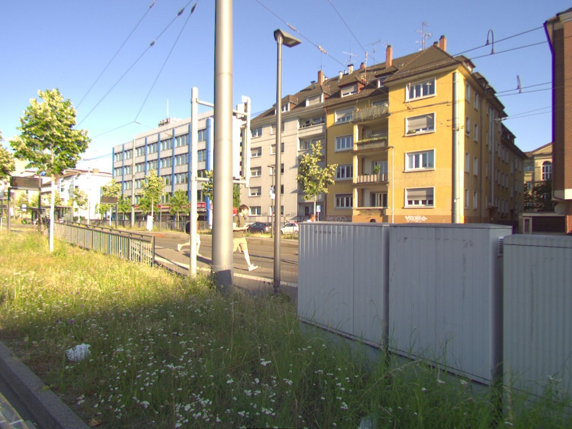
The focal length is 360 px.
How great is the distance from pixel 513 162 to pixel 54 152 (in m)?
58.1

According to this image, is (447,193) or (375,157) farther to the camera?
(375,157)

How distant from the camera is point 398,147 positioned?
34.9 metres

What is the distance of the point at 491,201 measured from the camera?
41.7m

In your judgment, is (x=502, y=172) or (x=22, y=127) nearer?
(x=22, y=127)

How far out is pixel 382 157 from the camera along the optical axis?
3865 cm

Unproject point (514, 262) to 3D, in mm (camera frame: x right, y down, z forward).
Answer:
(1486, 301, 2390)

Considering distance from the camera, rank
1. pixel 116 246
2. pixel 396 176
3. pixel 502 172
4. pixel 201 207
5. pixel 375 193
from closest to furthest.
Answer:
pixel 116 246, pixel 396 176, pixel 375 193, pixel 502 172, pixel 201 207

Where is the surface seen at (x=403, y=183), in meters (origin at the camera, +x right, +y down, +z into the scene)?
(11.15, -2.91, 34.53)

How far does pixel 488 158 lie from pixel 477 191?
4845mm

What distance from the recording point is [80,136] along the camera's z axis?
460 inches

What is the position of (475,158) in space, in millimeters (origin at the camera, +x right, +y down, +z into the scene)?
(19248, -5509, 37246)

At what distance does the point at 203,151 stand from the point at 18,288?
55102mm

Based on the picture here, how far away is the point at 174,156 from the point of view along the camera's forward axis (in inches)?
2551

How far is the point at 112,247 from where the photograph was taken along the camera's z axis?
11.2 metres

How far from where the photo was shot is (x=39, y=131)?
1077cm

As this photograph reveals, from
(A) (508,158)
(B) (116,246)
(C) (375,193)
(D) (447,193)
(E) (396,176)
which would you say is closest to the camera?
(B) (116,246)

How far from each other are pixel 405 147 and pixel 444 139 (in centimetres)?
344

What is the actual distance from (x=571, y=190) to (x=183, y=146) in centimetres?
5422

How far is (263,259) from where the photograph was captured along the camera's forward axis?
1282cm

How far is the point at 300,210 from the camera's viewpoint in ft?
154

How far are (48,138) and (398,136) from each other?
30472 mm
